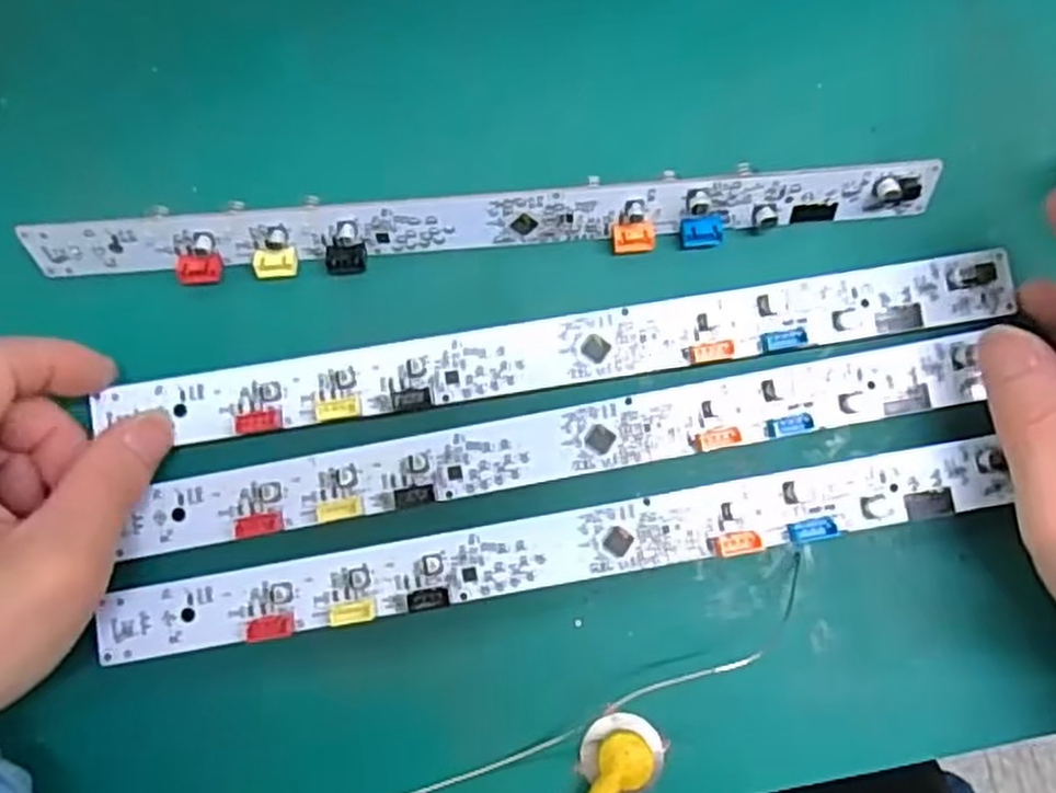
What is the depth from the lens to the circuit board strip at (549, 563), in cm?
25.5
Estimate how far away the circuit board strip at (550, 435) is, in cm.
26.0
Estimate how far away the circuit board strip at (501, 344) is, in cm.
26.4
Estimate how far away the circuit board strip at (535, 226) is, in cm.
26.7
